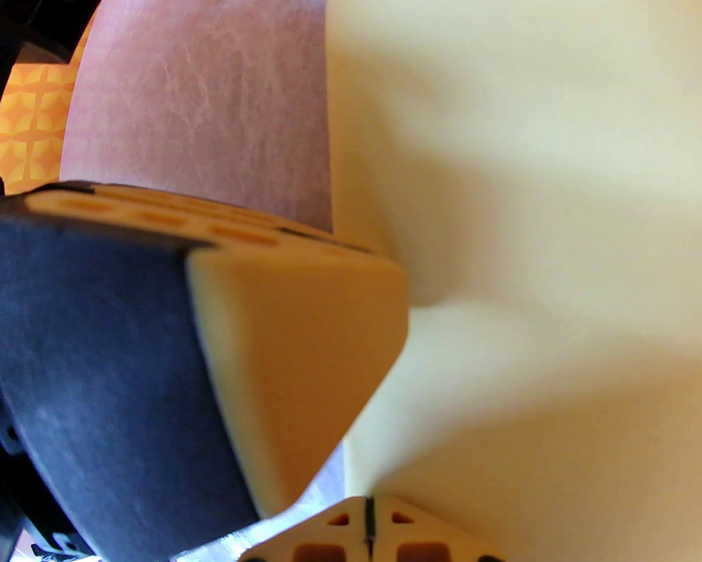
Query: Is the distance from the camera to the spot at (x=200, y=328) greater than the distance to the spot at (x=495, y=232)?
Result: No
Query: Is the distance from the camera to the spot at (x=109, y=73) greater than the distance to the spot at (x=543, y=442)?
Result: Yes
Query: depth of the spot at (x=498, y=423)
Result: In this image, the depth of the spot at (x=498, y=423) is roughly 2.6 in.
